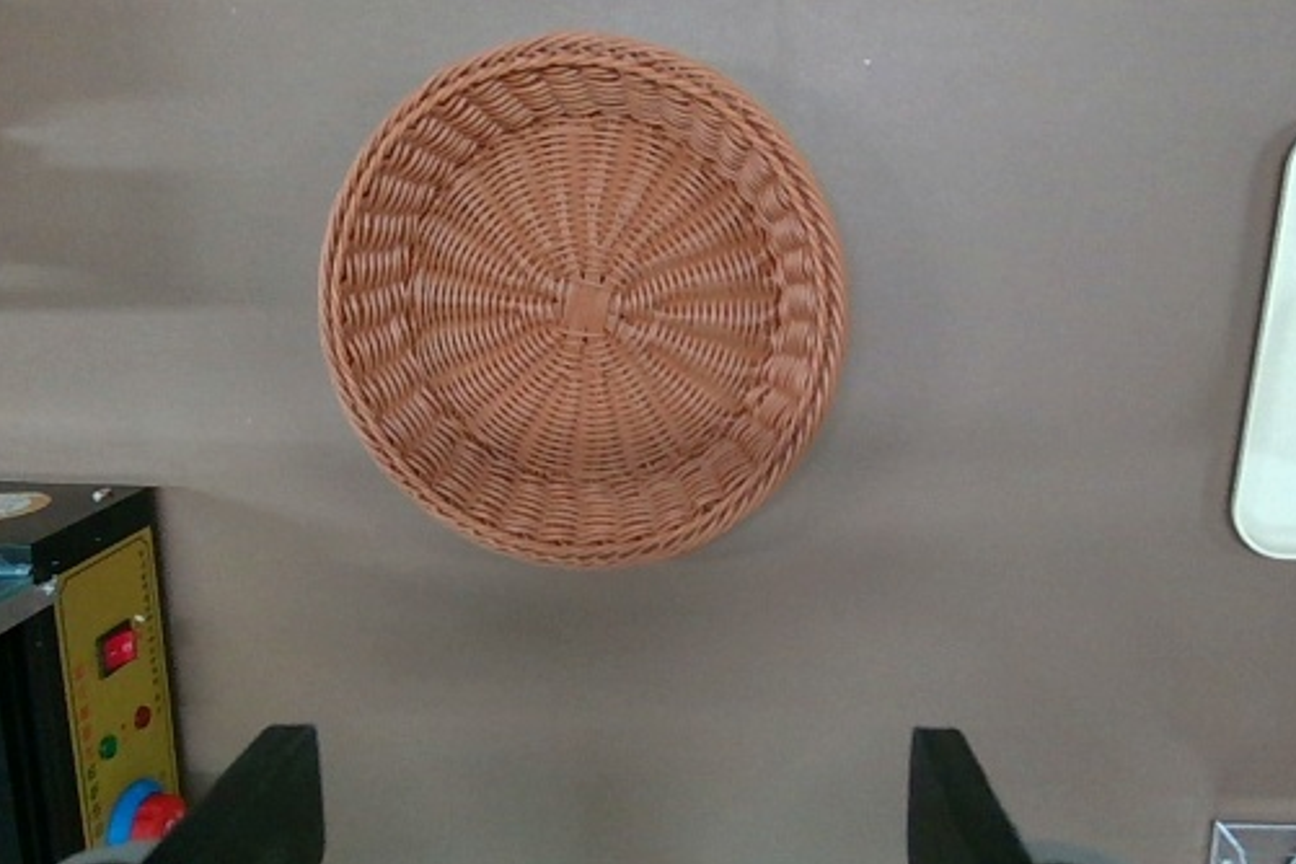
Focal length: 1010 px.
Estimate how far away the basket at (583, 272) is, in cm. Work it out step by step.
Real size ≈ 29.1 cm
Edges: (583, 34), (583, 565)
Size in pixels = 565 - 34 = 531 px
Depth = focal length × real size / size in pixels = 1010 × 29.1 / 531 = 55.4 cm
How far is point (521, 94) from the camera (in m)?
0.549
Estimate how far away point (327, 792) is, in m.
0.686
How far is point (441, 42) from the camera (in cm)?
57.8
